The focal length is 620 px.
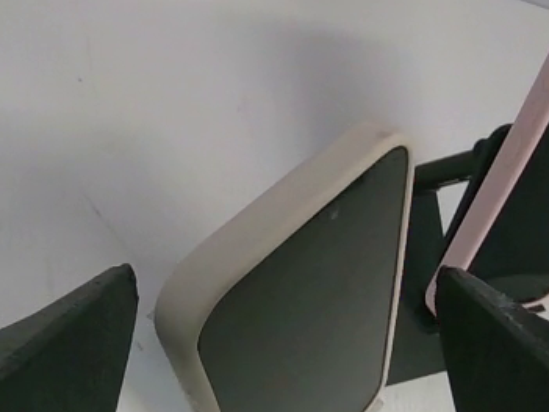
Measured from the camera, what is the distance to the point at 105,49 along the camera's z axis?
11.64 inches

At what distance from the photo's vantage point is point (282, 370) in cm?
15.6

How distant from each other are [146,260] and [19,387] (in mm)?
201

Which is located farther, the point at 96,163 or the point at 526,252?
the point at 96,163

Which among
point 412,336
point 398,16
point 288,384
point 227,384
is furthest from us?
point 398,16

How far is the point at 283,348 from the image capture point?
149mm

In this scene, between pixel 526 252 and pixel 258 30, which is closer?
pixel 526 252

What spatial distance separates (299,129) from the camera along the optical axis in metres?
0.333

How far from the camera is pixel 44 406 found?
0.096 meters

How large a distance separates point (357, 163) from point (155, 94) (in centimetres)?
19.0

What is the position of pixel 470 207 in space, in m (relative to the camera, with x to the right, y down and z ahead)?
(0.075, 0.001, 0.232)

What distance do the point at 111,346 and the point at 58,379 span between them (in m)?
0.029

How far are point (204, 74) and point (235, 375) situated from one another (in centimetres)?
20.8

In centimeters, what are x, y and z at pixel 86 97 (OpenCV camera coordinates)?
(-8.7, -5.0, 28.8)

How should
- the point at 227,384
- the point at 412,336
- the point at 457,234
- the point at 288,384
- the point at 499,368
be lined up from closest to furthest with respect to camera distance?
the point at 499,368
the point at 227,384
the point at 288,384
the point at 457,234
the point at 412,336

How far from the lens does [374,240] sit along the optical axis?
15.7 cm

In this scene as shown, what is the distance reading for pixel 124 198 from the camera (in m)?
0.288

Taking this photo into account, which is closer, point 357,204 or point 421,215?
point 357,204

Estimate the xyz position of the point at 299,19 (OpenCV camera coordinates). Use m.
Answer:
(0.014, -0.104, 0.345)

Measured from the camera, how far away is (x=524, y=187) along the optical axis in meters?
0.220

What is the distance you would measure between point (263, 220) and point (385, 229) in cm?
4.6

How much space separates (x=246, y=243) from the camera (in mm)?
122

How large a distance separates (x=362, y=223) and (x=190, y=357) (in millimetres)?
52
